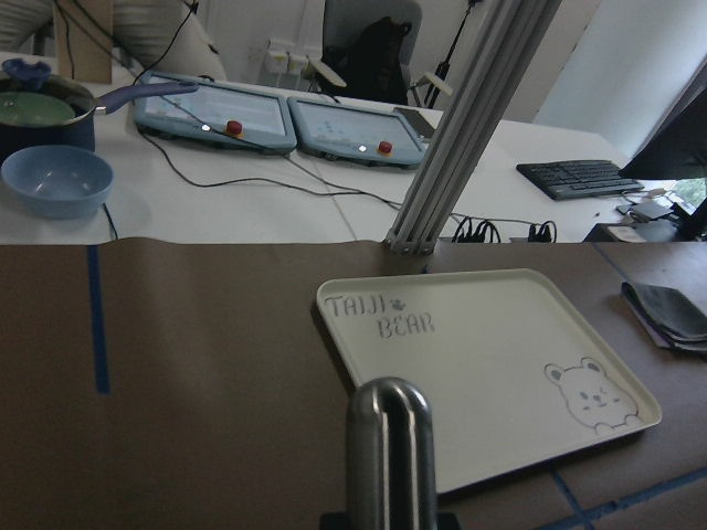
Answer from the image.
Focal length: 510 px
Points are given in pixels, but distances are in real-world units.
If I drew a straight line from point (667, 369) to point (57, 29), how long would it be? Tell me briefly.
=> Just about 117.5 centimeters.
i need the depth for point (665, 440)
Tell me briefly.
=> Around 63.5 centimeters.
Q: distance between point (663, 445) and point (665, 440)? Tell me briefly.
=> Estimated: 1.1 centimeters.
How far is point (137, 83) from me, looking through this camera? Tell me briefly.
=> About 104.5 centimeters.
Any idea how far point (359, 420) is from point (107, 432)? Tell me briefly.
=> Looks like 37.1 centimeters.
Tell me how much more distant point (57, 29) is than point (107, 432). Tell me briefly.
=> Roughly 51.0 centimeters farther from the camera.
